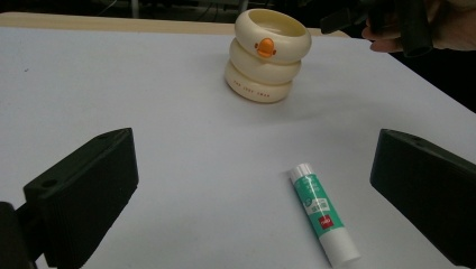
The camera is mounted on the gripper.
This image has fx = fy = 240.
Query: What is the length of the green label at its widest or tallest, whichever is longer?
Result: Lengthwise, the green label comes in at around 2.2 inches.
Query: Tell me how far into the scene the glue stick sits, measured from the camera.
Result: The estimated depth of the glue stick from the camera is 8.4 inches.
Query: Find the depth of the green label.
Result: The camera sees the green label at a depth of 8.7 inches.
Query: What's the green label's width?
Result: The green label is roughly 0.9 inches across.
